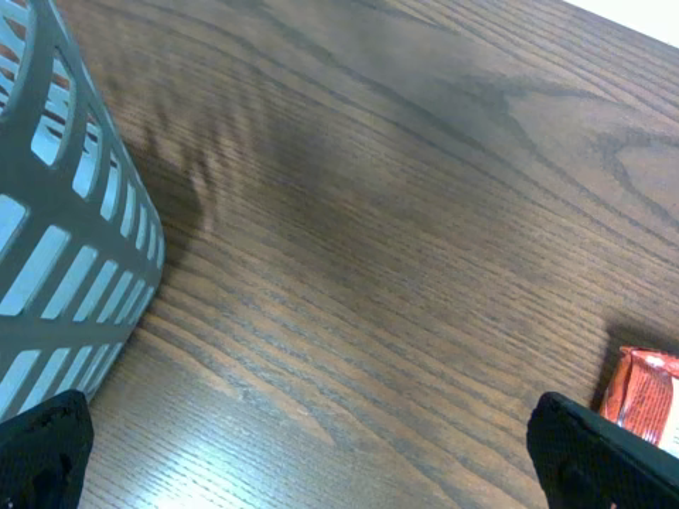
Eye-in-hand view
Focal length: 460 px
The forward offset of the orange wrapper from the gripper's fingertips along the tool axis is 11.7 cm.
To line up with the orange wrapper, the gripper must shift right.
